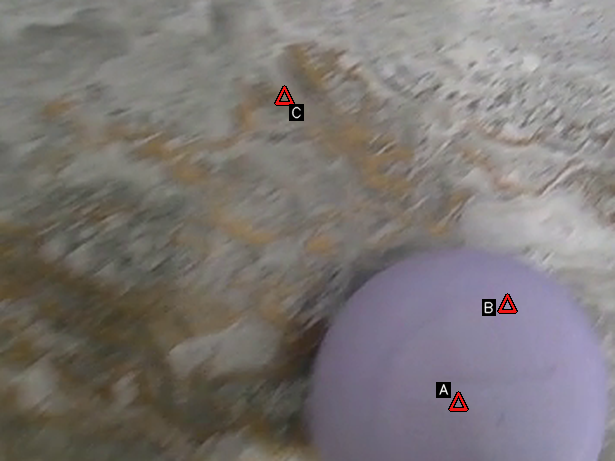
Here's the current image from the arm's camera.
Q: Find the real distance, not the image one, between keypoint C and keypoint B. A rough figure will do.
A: Close to 2 inches.
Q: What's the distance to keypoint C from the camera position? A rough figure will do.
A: 5 inches, roughly.
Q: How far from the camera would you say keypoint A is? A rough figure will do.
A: That's 4 inches.
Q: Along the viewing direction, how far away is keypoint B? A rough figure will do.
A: I'd estimate 4 inches.
